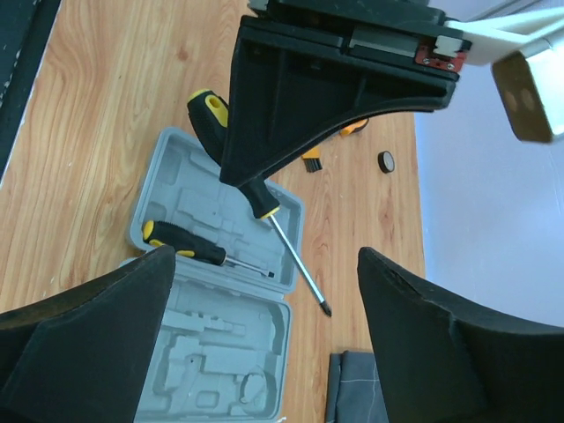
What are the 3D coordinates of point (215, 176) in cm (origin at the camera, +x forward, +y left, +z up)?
(36.2, 6.7, 3.4)

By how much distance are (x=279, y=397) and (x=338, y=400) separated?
0.375 ft

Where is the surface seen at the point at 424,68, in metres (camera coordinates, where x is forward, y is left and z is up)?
(0.143, -0.061, 0.059)

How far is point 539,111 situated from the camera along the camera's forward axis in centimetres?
14.6

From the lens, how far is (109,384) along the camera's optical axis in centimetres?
9.3

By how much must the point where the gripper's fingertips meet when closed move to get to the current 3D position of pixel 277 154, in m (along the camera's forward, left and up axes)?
(0.033, -0.005, 0.048)

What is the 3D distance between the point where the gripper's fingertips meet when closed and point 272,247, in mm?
264

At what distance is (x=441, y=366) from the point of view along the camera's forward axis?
74mm

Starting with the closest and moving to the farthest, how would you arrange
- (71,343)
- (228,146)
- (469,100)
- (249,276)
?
1. (71,343)
2. (228,146)
3. (249,276)
4. (469,100)

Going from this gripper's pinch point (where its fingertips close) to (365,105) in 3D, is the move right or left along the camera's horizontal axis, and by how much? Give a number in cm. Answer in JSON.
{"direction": "right", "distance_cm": 4.6}

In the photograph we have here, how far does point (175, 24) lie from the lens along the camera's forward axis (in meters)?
0.38

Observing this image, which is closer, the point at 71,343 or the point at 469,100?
the point at 71,343

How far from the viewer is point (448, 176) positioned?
2.448 ft

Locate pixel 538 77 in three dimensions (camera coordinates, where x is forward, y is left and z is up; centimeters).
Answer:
(14.0, -10.7, 5.4)

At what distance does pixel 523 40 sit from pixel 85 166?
0.986ft

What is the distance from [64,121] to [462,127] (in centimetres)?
75.6

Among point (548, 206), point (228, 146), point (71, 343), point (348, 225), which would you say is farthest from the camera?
point (548, 206)

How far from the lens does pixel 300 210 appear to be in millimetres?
432

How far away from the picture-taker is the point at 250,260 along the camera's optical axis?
0.37m

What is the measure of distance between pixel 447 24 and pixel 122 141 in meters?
0.27

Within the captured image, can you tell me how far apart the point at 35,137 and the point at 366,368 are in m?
0.46

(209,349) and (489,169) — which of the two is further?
(489,169)

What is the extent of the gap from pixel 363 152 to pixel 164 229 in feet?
1.41

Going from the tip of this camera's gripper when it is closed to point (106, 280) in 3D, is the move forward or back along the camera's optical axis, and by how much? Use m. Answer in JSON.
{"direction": "back", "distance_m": 0.048}

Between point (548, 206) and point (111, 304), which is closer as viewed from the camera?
point (111, 304)

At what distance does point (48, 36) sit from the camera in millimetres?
283

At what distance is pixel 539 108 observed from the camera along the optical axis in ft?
0.48
